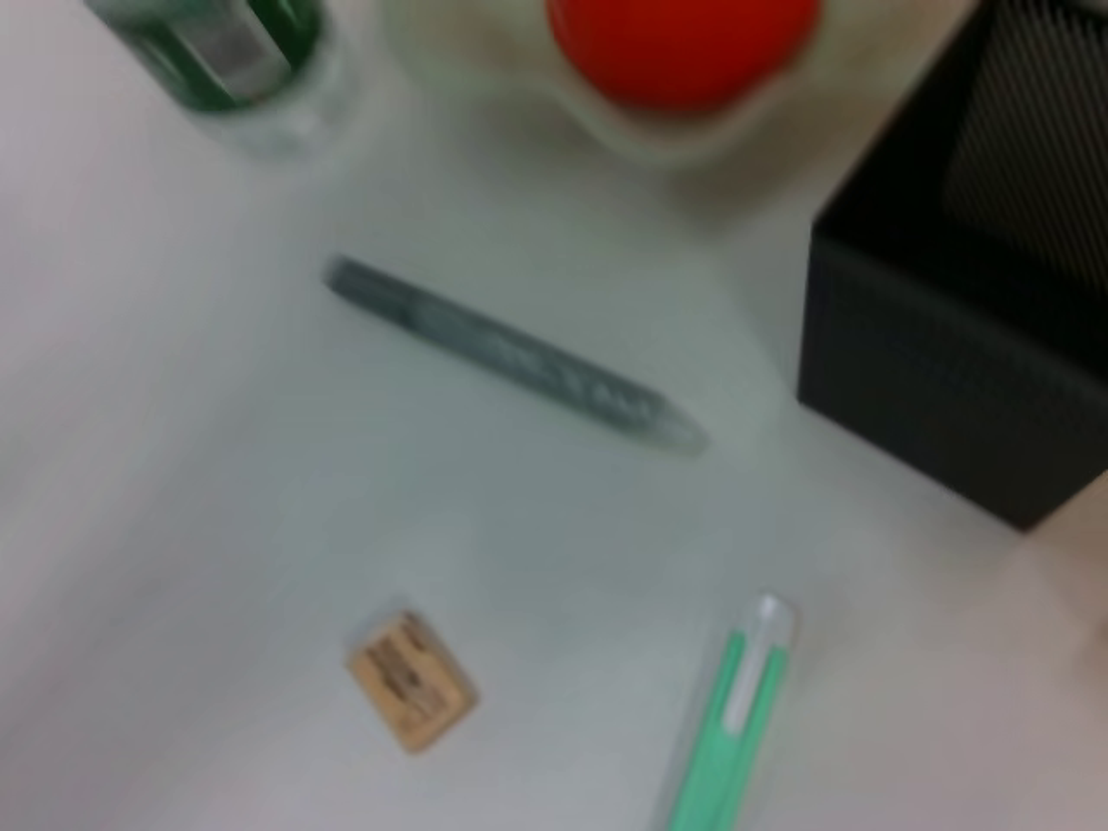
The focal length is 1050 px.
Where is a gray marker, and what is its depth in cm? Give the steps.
Position in the image: (511, 355)
Edges: (328, 271), (707, 443)
Apparent size = sqrt((707 - 328)^2 + (443 - 271)^2) = 416 px
Actual size: about 12.8 cm
Distance from the camera = focal length * actual size / apparent size = 1050 * 12.8 / 416 = 32.3 cm
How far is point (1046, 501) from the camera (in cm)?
25.0
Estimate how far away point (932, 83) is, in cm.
21.1
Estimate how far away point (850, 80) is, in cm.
32.6
